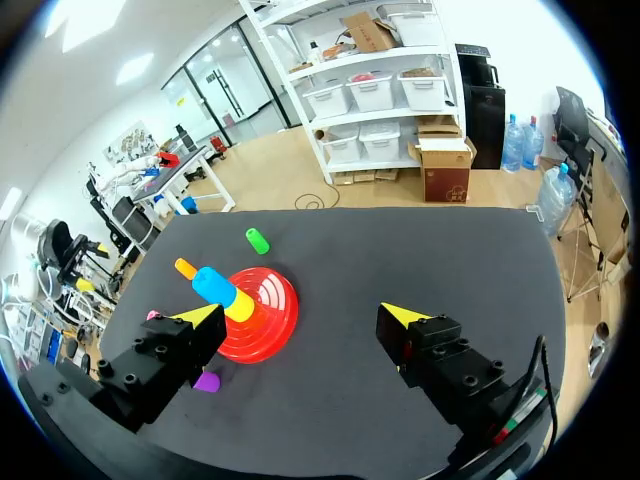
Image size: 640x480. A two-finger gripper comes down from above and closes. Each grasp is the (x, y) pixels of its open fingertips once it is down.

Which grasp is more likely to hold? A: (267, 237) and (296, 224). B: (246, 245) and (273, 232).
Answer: B

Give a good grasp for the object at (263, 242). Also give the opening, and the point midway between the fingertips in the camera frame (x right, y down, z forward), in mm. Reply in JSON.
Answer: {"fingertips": [[250, 250], [268, 235]], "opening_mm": 47, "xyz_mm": [-97, 19, 415]}

